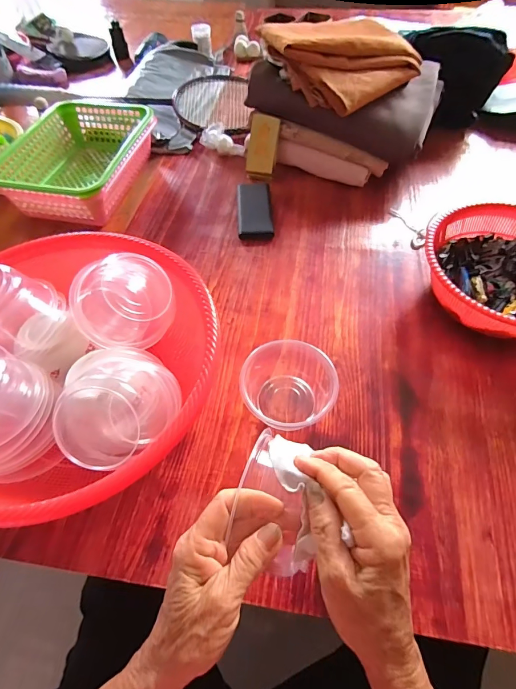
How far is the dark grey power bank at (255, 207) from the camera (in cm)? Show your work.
Opposite edges: (253, 182), (256, 240)
Physical size ≈ 11.0 cm
Size in the image = √((256 - 253)² + (240 - 182)²) = 58 px
Focal length ≈ 370 px
Distance = focal length · physical size / size in the image = 370 · 11.0 / 58 = 70.2 cm
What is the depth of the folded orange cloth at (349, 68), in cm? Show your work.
Opposite edges: (271, 57), (415, 50)
Physical size ≈ 26.8 cm
Size in the image = √((415 - 271)² + (57 - 50)²) = 144 px
Distance = focal length · physical size / size in the image = 370 · 26.8 / 144 = 68.9 cm
